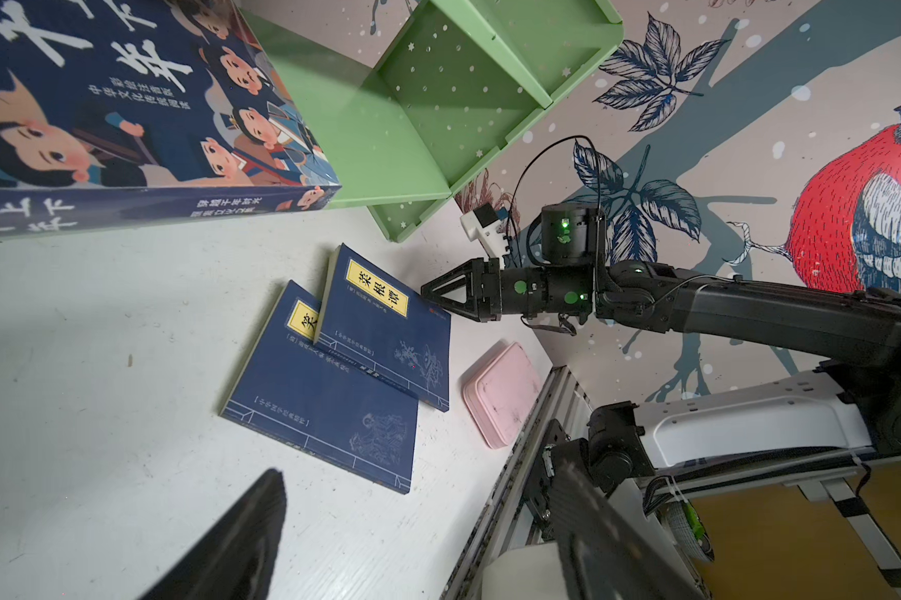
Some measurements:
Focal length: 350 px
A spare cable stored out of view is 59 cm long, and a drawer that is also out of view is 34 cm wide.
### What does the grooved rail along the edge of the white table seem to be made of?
The rail appears to be made of metal.

### in the cam frame, jaws up or down toward the cartoon-cover book at pixel (86, 102)
The gripper should go up.

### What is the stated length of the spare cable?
The spare cable is stated to be 59 cm long.

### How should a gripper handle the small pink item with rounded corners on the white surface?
It should be grasped gently by its sides to avoid scratching or crushing it.

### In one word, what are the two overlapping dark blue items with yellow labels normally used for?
Reading

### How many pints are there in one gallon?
Eight pints

### Left/right offset of the cartoon-cover book at pixel (86, 102) with respect to the end effector?
5.2 inches left to line up with the cartoon-cover book at pixel (86, 102).

### how much further does the gripper need to advance to be level with the cartoon-cover book at pixel (86, 102)
3.8 inches or so.

